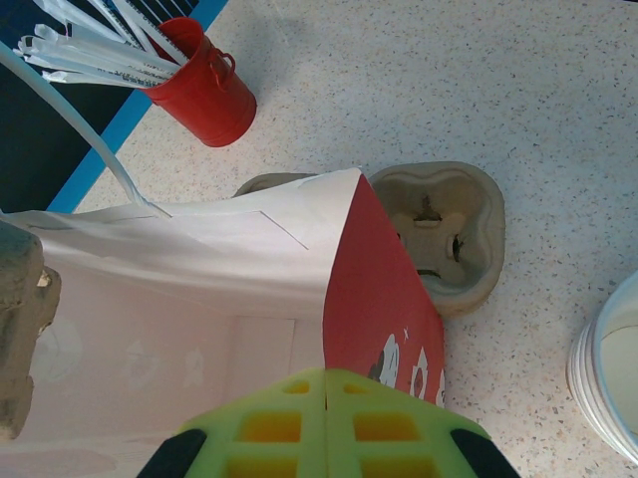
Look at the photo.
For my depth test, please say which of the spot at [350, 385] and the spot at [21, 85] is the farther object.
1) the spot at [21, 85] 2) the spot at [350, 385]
1
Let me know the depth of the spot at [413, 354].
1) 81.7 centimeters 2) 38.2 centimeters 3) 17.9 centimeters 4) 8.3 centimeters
3
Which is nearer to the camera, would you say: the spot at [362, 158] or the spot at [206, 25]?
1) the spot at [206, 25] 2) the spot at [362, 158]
2
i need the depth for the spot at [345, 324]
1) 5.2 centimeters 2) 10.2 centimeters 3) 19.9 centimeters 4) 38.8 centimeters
2
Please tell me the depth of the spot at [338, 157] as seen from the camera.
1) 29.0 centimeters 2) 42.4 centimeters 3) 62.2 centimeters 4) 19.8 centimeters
2
